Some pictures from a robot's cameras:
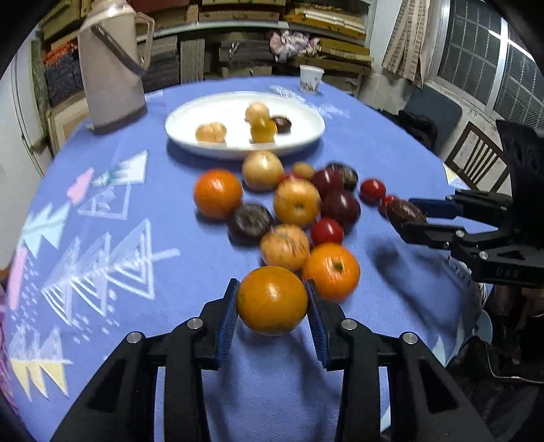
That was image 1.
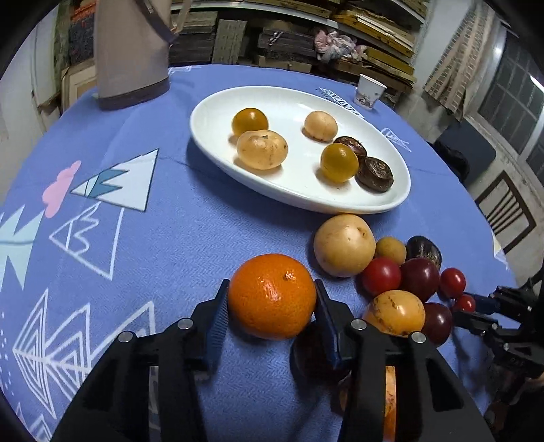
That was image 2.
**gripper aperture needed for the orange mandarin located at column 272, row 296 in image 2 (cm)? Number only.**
4.4

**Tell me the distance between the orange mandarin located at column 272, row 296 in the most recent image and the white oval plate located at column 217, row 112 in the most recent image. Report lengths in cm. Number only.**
22.4

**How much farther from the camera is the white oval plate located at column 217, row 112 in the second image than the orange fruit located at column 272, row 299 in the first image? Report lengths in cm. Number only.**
12.4

